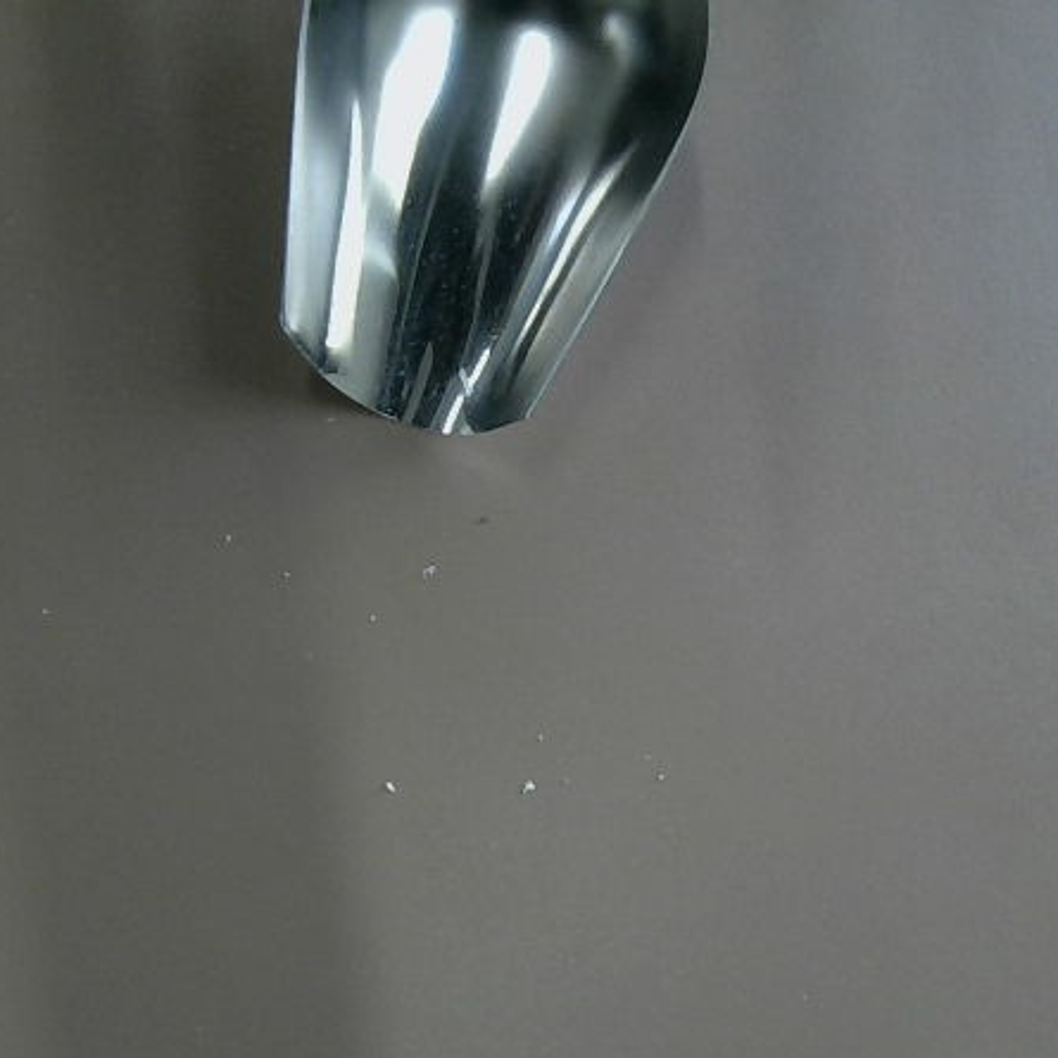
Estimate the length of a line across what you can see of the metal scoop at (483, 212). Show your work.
True span ~ 8.8 cm
Edge pixels: (286, 203), (639, 220)
Apparent span = sqrt((639 - 286)**2 + (220 - 203)**2) = 353 px
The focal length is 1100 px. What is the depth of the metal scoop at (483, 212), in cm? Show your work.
Distance from the camera = focal length * true span / apparent span = 1100 * 8.8 / 353 = 27.4 cm
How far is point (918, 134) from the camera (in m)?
0.308
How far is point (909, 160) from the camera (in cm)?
30.8
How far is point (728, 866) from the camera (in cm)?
31.9
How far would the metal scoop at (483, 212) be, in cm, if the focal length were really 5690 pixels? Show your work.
Distance from the camera = focal length * true span / apparent span = 5690 * 8.8 / 353 = 141.8 cm
